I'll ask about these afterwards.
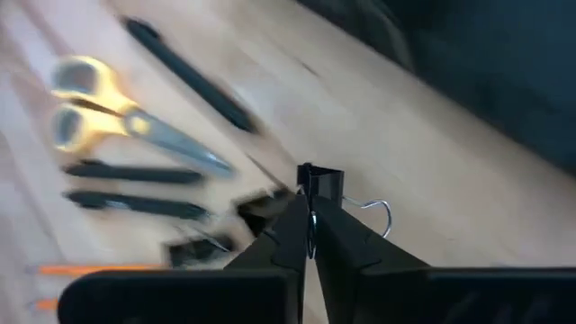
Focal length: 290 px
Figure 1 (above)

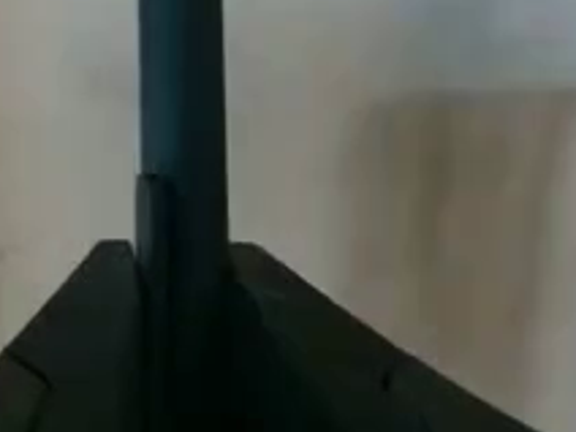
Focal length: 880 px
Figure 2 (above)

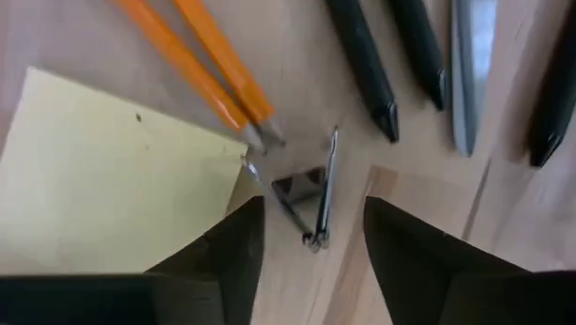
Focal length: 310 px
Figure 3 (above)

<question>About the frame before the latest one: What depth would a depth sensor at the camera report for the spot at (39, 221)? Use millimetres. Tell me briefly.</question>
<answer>Roughly 133mm.</answer>
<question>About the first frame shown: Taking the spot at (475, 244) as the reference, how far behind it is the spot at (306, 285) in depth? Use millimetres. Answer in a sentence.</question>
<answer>It's 30mm farther away.</answer>
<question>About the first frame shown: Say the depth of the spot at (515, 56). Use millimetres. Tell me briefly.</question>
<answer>About 106mm.</answer>
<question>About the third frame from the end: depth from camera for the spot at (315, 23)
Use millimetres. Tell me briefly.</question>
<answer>147mm.</answer>
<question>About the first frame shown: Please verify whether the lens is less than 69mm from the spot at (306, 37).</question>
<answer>No.</answer>
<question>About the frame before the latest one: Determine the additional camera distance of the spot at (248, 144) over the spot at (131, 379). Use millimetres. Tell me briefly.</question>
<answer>Around 51mm, I think.</answer>
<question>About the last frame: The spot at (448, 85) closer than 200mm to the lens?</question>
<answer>Yes.</answer>
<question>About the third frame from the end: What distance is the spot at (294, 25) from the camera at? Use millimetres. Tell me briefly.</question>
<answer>Depth: 153mm.</answer>
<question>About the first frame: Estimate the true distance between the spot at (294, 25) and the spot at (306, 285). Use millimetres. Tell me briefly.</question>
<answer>roughly 131mm</answer>
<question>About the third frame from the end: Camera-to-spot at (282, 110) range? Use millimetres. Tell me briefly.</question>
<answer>Estimated at 153mm.</answer>
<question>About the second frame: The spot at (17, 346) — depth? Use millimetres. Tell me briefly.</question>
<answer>Roughly 75mm from the viewpoint.</answer>
